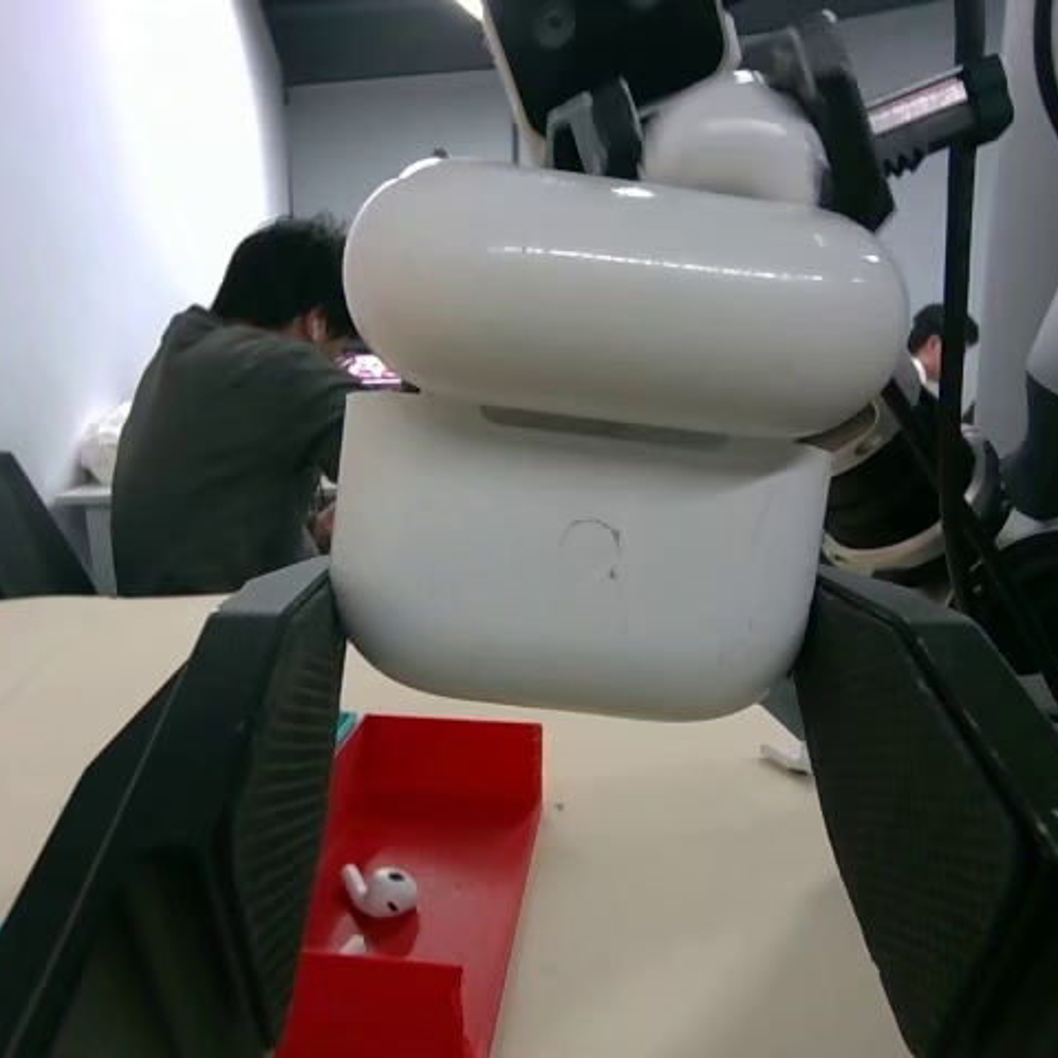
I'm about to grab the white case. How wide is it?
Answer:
50 mm
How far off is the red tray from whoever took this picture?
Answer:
320 mm
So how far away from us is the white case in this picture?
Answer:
87 mm
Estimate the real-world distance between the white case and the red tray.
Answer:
272 mm
